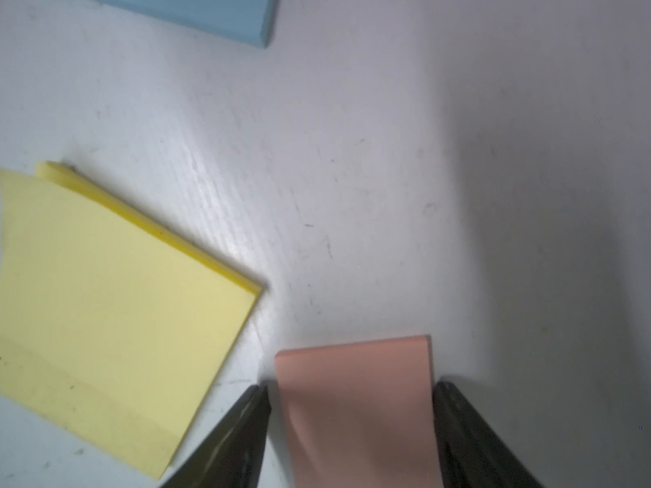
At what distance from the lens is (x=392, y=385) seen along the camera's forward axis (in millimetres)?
76

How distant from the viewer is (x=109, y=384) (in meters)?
0.09

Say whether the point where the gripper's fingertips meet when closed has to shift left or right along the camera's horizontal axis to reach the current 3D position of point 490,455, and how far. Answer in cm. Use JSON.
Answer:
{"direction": "right", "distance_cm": 2.7}

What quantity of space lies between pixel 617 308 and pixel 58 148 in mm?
161

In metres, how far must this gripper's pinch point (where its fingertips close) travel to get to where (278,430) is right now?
0.02

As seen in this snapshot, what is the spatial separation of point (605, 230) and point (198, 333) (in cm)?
11.4

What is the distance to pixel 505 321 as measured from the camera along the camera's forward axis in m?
0.07

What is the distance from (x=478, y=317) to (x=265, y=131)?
7.6 cm

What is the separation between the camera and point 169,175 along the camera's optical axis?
0.259 ft

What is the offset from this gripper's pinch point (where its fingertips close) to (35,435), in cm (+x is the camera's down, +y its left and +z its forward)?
(0.9, 10.4, 0.4)

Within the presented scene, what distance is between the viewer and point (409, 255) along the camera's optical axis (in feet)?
0.25

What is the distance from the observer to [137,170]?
8.0 cm

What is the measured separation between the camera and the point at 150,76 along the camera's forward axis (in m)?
0.07

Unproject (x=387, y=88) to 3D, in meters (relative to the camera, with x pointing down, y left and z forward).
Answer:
(-0.037, -0.016, 0.069)

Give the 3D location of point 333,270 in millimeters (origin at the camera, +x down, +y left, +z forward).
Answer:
(7, -3, 78)

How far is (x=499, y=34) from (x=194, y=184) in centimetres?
8.7

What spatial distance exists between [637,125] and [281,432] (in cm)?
12.5

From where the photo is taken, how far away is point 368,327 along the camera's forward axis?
79mm

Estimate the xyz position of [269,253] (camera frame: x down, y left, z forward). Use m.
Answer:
(0.002, 0.015, 0.079)

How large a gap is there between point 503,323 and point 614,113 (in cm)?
5.8

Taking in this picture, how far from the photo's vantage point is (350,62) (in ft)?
0.23
